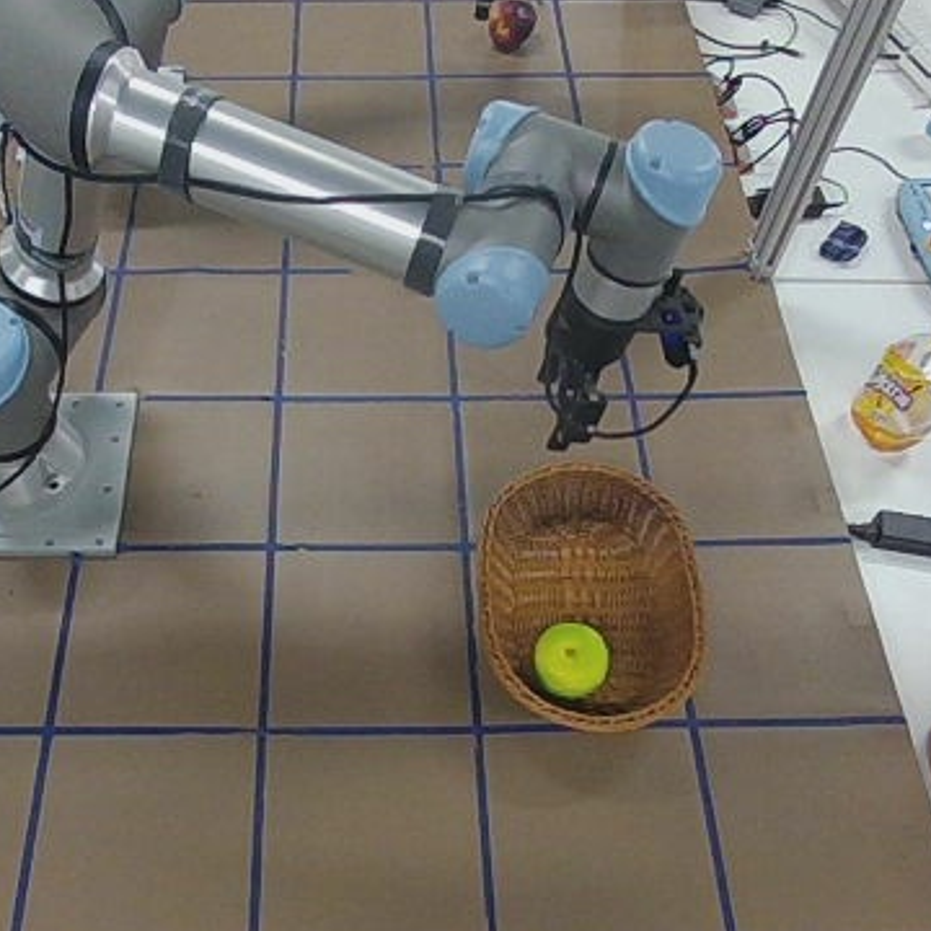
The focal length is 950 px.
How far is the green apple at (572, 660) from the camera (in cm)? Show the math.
Actual span ≈ 7.7 cm
Edges: (536, 660), (609, 660)
Apparent span = 609 - 536 = 73 px
Depth = focal length × actual span / apparent span = 950 × 7.7 / 73 = 100.2 cm
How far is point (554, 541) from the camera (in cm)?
116.4
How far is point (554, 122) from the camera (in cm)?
75.7
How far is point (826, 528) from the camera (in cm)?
118.5
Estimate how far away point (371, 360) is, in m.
1.335
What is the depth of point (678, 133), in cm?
74.3
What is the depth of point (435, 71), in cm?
167.4
